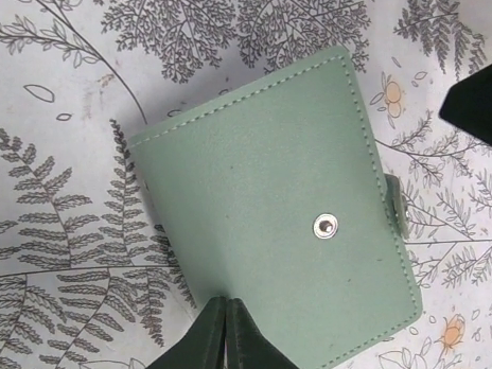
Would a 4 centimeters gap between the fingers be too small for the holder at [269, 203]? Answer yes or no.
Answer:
Yes.
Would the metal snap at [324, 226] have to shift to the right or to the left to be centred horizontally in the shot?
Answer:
Left.
